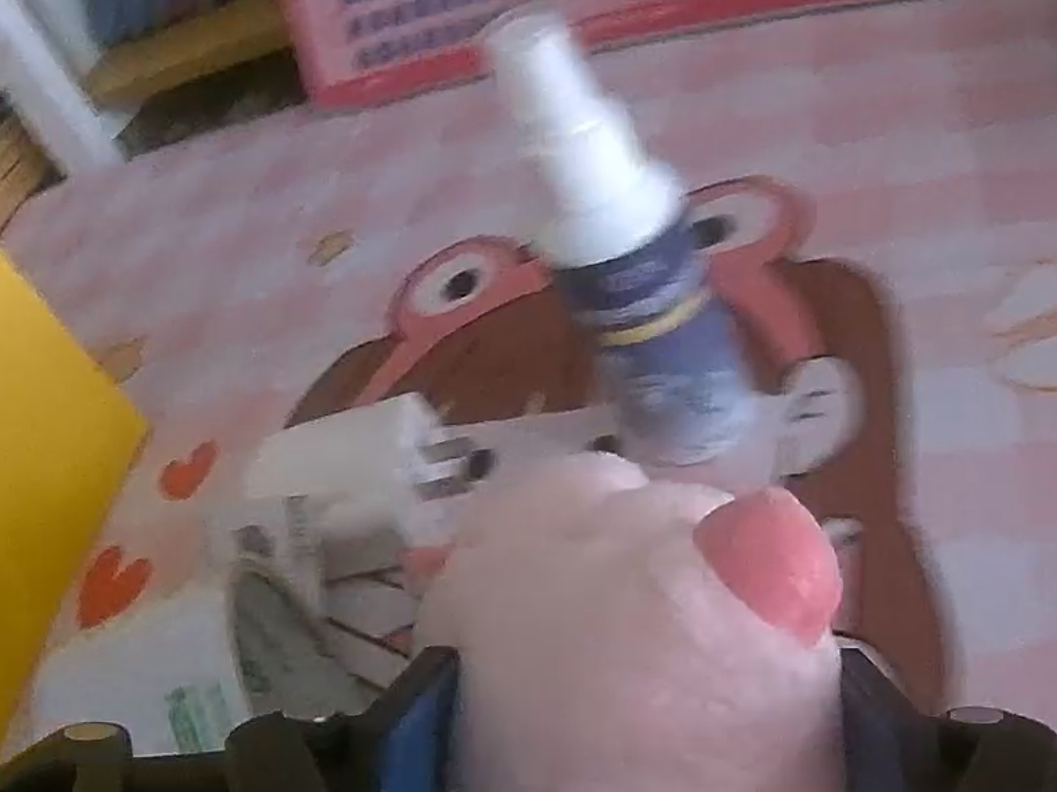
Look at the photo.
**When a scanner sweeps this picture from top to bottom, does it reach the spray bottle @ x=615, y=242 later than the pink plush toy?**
No.

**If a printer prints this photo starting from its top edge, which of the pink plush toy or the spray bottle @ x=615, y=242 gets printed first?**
The spray bottle.

